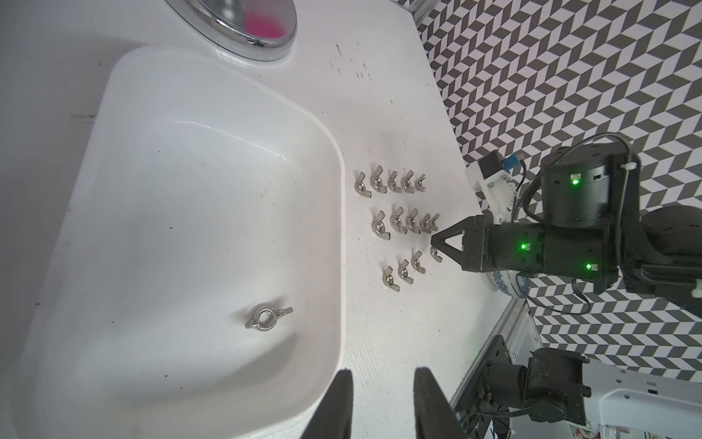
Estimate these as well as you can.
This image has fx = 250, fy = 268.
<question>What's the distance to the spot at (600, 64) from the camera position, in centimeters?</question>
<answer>~45.0 centimeters</answer>
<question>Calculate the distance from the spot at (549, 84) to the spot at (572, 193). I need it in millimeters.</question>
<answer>~413 millimeters</answer>
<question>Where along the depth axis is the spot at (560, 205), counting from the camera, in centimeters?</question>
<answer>~23.7 centimeters</answer>
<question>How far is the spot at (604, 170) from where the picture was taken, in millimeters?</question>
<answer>~213 millimeters</answer>
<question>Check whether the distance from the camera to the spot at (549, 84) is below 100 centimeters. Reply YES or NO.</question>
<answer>YES</answer>
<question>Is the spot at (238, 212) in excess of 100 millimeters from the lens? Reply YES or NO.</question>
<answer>YES</answer>
